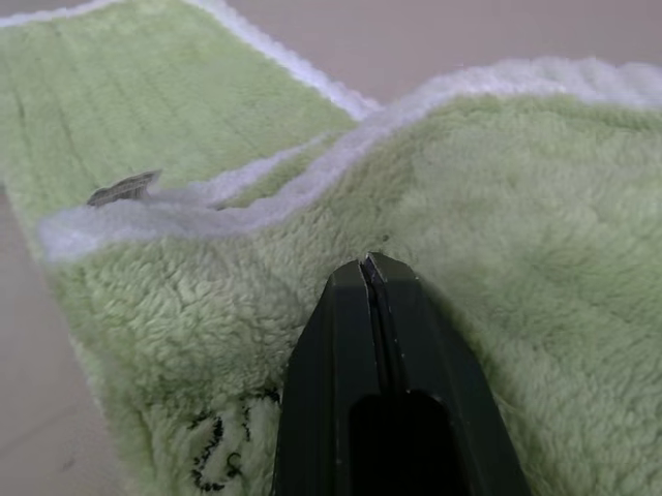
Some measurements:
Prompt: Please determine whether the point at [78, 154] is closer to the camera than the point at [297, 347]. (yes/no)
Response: no

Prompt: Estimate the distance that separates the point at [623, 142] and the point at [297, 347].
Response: 3.4 inches

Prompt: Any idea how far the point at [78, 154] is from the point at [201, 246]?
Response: 2.9 inches

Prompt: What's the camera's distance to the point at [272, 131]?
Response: 5.3 inches

